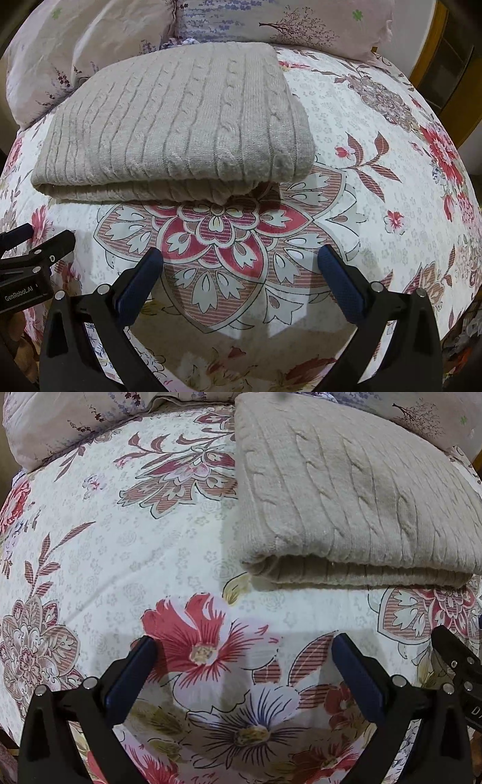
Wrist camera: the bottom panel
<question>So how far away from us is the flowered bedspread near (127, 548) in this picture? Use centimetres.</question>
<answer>Its depth is about 12.7 centimetres.</answer>
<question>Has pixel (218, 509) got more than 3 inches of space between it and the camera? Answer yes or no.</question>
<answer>Yes</answer>
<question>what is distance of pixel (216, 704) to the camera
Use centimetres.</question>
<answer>Close to 10.3 centimetres.</answer>
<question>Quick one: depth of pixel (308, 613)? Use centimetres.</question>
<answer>Its depth is about 11.9 centimetres.</answer>
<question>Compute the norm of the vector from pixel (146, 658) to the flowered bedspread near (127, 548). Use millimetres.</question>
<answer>Just about 76 millimetres.</answer>
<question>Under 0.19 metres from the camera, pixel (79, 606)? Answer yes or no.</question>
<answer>Yes</answer>
